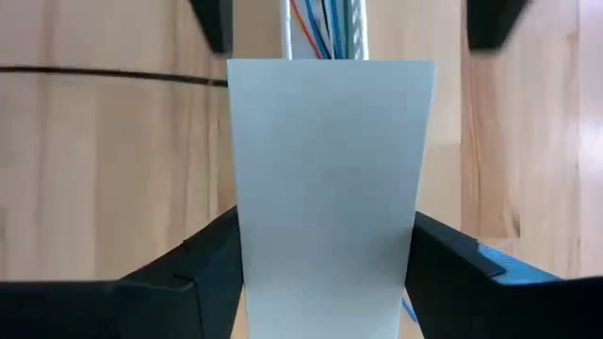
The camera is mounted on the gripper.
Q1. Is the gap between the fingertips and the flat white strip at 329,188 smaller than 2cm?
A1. no

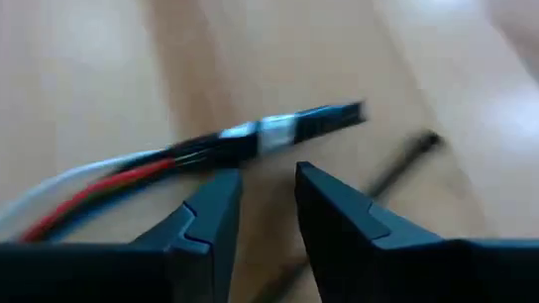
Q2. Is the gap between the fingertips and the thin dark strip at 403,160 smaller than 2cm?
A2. no

